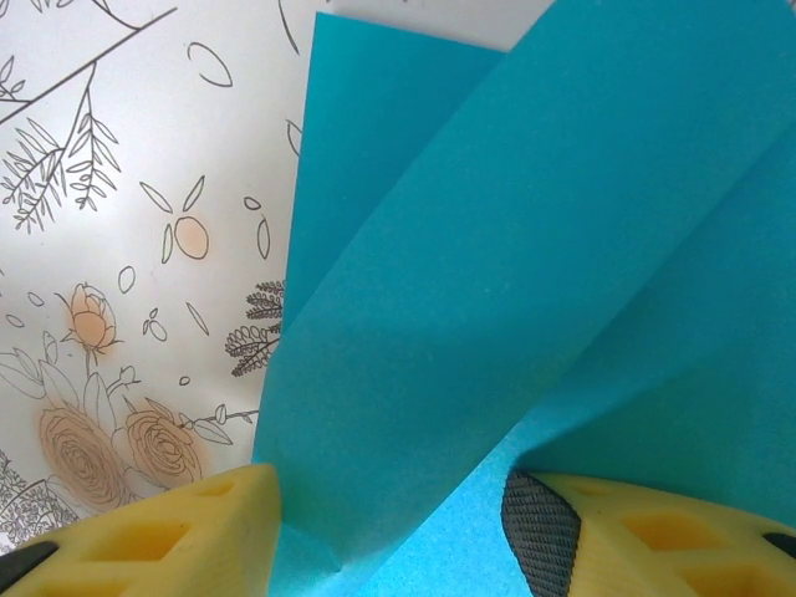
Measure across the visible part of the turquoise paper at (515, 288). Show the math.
Real size ≈ 3.7 cm
Opposite edges: (400, 178), (581, 351)
Size in pixels = sqrt((581 - 400)^2 + (351 - 178)^2) = 250 px
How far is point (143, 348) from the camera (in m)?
0.120
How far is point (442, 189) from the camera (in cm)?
7.0
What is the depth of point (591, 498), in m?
0.073
